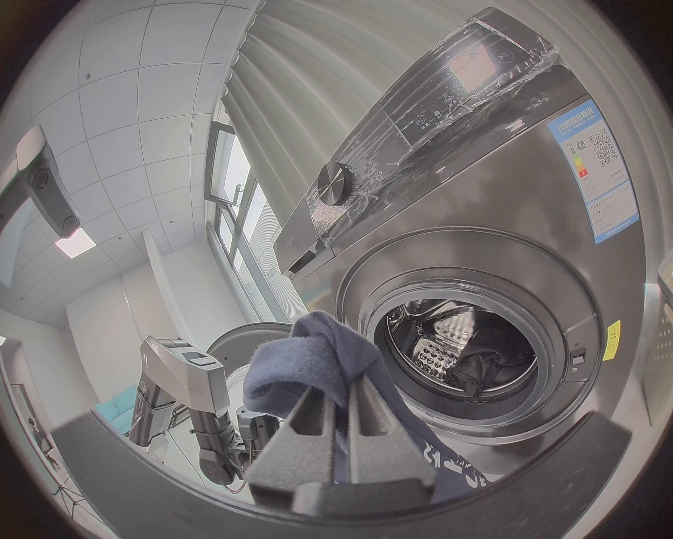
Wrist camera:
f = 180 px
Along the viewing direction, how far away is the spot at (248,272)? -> 9.2 feet
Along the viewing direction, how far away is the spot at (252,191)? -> 6.2 feet
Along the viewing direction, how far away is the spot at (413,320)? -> 1.9 feet
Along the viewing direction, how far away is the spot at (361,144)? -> 0.6 feet
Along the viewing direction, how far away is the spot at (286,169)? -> 3.4 feet
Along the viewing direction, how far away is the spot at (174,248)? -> 9.2 feet
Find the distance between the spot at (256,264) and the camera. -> 8.2 feet
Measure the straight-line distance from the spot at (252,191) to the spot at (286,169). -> 3.6 feet
